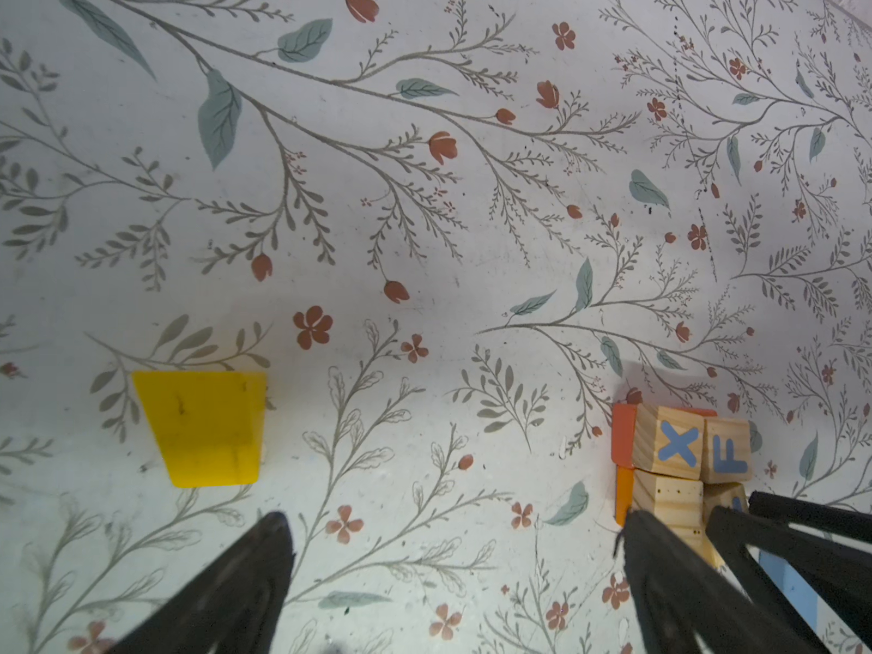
Prompt: If a detector's box slid from the tower at pixel (682, 453) onto the yellow block at pixel (201, 427) by mistake, did it slide right or left? Return JSON.
Response: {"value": "left"}

Prompt: Which way should the wrist shift in the image, right or left, to go from hovering above the tower at pixel (682, 453) to hovering above the yellow block at pixel (201, 427)? Return JSON.
Response: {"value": "left"}

